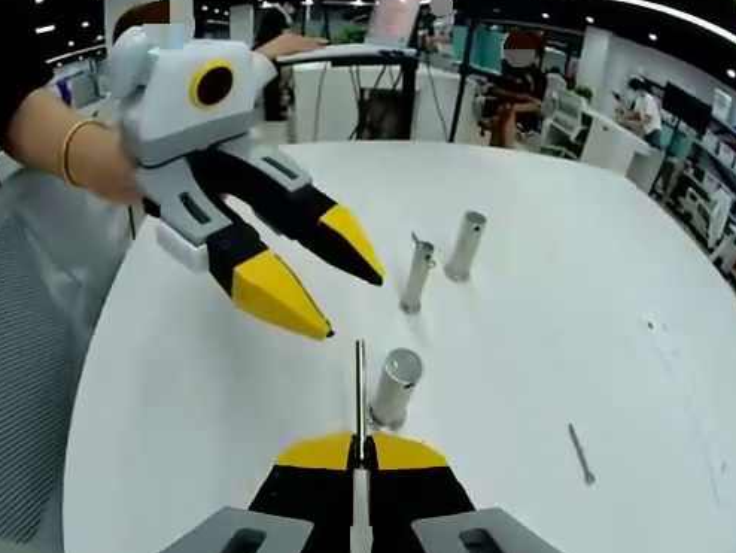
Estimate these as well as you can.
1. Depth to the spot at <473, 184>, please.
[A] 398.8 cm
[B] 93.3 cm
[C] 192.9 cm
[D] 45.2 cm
D
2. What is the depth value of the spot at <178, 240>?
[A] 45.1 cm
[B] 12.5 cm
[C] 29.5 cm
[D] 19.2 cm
B
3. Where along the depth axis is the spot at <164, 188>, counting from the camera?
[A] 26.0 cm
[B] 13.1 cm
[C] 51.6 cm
B
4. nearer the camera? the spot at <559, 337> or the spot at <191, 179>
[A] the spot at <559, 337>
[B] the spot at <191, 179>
B
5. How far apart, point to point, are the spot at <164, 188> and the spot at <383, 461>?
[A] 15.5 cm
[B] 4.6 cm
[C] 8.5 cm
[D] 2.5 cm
A
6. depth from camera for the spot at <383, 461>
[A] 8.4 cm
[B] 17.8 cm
A
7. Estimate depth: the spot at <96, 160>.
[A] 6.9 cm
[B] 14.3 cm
B
